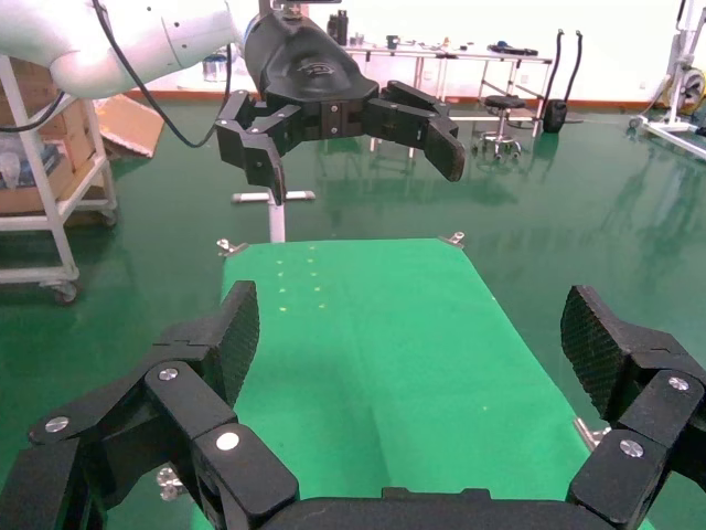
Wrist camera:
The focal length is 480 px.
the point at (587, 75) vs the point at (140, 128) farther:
point at (587, 75)
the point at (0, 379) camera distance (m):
1.74
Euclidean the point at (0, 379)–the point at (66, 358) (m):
0.20
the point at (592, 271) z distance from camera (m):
2.67
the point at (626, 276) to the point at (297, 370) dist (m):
2.41
